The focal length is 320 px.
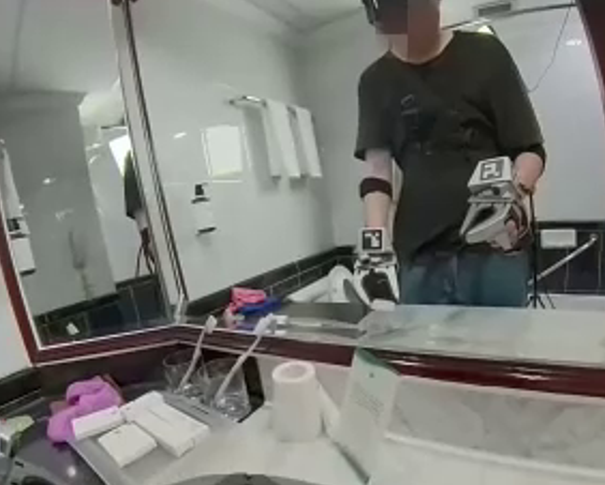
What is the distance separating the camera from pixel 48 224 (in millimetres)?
788

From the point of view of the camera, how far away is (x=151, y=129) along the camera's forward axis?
0.991m

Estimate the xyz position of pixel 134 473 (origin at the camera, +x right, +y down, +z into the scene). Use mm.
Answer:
(-205, 283, 300)

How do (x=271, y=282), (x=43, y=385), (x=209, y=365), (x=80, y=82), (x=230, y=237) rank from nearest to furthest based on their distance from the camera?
(x=209, y=365) → (x=43, y=385) → (x=80, y=82) → (x=230, y=237) → (x=271, y=282)

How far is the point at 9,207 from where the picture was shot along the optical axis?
0.625 metres

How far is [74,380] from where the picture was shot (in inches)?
23.80

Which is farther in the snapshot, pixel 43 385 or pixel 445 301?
pixel 445 301

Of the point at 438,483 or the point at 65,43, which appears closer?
the point at 438,483

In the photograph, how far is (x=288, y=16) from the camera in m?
1.625

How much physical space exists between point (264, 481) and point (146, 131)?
108.0cm

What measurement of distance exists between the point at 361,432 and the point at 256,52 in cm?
169.7

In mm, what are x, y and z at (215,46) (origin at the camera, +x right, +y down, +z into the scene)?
(-342, -855, 1297)

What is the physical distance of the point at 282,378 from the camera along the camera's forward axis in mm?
415

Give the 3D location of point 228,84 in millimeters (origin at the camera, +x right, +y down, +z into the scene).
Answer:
(-297, -684, 1336)

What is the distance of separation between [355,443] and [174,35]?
140.6 centimetres

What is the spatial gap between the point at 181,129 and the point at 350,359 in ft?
3.308

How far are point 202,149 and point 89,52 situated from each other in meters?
0.506

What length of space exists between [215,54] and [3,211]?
1.059 m

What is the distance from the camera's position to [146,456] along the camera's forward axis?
1.105 ft

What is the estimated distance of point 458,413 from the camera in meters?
0.347

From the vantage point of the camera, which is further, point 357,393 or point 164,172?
point 164,172

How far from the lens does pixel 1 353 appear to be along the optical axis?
524 mm

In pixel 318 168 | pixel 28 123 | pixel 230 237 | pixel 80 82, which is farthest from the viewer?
pixel 318 168
